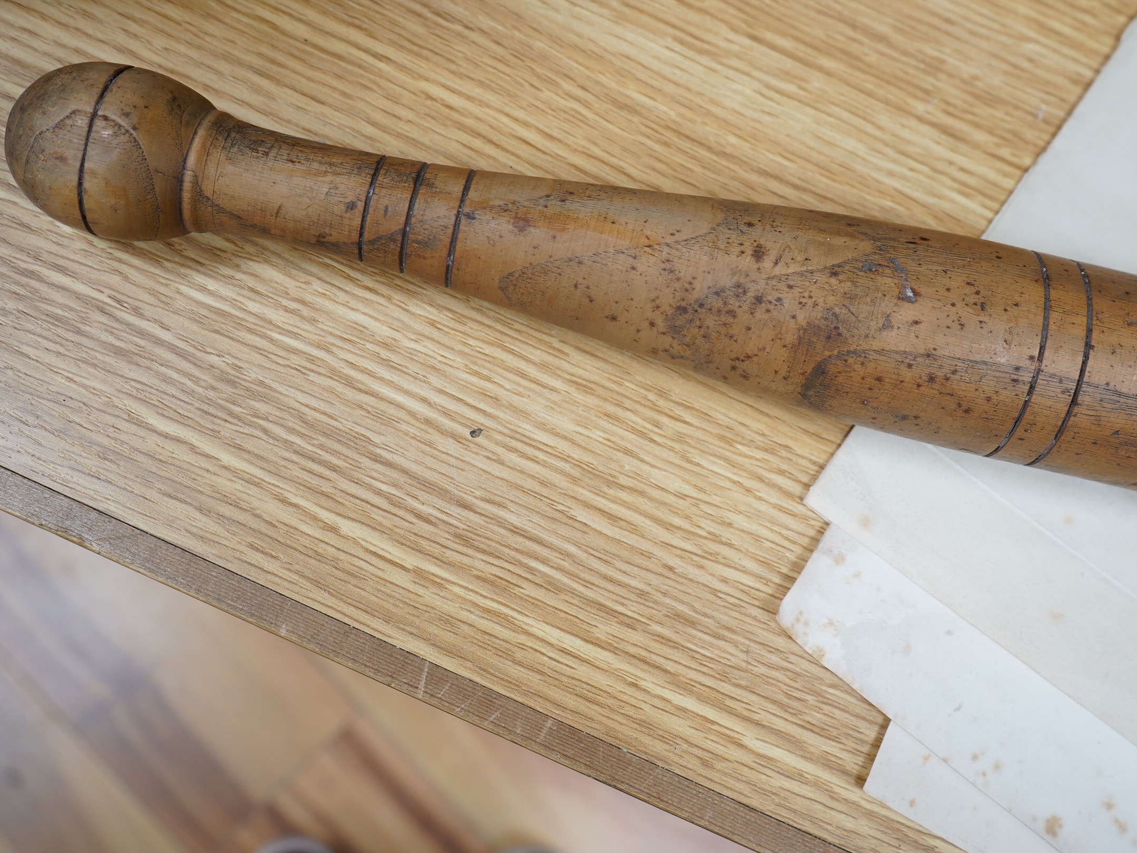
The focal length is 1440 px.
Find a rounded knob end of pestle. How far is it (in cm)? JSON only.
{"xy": [106, 148], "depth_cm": 32.6}
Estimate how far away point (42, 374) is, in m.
0.356
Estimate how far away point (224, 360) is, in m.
0.363
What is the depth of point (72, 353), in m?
0.358
